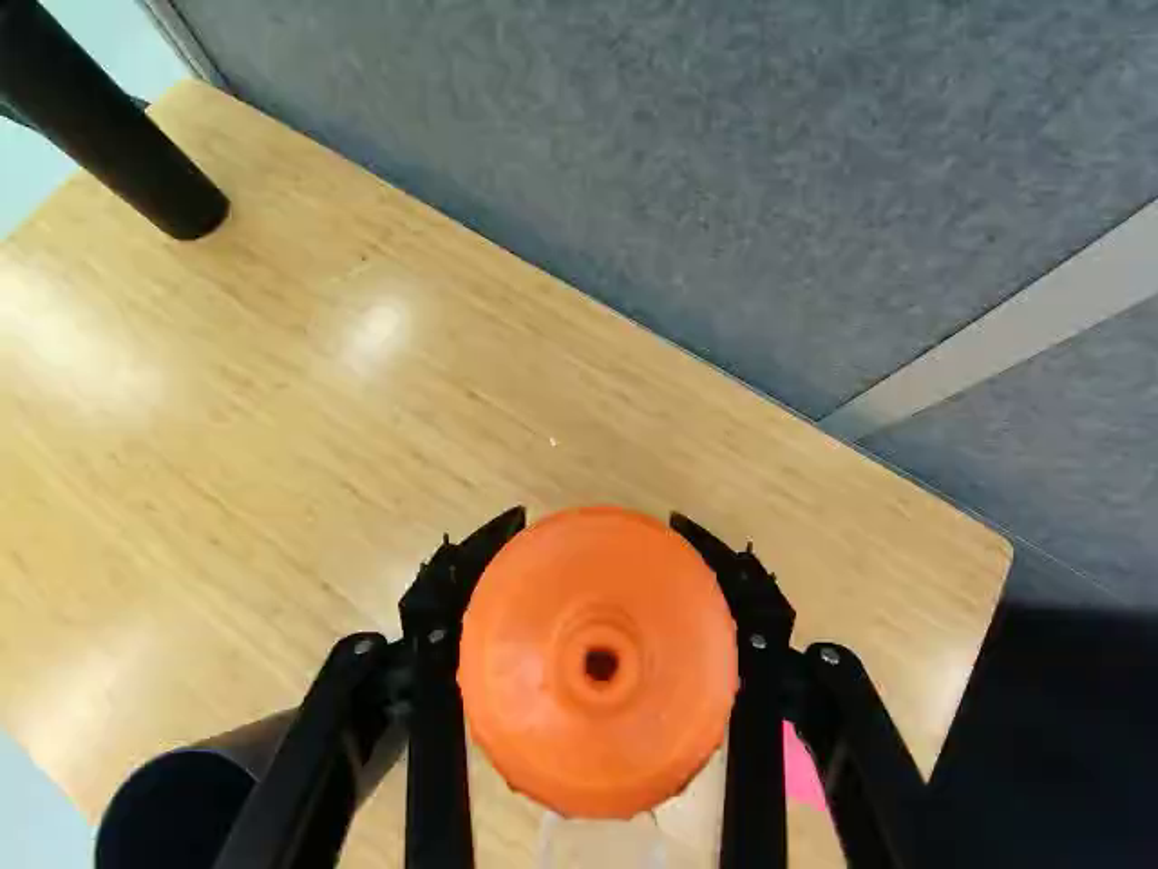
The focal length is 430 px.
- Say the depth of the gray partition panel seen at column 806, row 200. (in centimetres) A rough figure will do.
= 26
